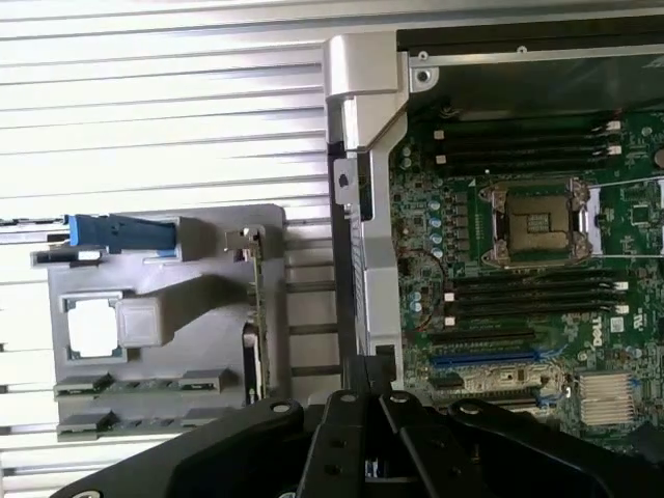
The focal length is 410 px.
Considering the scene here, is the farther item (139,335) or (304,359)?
(304,359)

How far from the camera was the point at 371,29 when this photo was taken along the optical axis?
0.367m

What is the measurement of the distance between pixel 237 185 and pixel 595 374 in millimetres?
361

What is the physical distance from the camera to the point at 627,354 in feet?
1.187

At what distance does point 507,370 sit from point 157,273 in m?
0.327

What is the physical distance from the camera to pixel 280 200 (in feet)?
1.228

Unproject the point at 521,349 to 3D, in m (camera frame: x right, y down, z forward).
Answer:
(0.169, 0.085, 0.361)

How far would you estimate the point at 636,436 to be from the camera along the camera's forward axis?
361mm

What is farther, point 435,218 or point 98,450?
point 98,450

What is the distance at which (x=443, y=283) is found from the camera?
356 mm

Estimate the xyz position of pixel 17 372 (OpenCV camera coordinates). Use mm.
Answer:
(-297, 113, 381)

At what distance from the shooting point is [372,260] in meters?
0.211

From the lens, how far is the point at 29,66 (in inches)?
14.55

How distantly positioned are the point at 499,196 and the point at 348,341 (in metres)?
0.184

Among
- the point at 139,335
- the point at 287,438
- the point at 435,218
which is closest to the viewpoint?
the point at 287,438

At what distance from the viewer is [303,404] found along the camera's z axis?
0.377 m

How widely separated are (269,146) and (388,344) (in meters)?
0.234

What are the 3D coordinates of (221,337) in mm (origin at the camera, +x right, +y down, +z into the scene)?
(-100, 76, 371)

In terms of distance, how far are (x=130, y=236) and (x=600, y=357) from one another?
0.397 meters

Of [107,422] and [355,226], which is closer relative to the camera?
[355,226]

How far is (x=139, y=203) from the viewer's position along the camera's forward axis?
37.5 cm

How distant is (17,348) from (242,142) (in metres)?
0.289

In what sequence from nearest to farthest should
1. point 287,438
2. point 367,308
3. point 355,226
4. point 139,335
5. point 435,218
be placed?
point 287,438 → point 367,308 → point 139,335 → point 355,226 → point 435,218
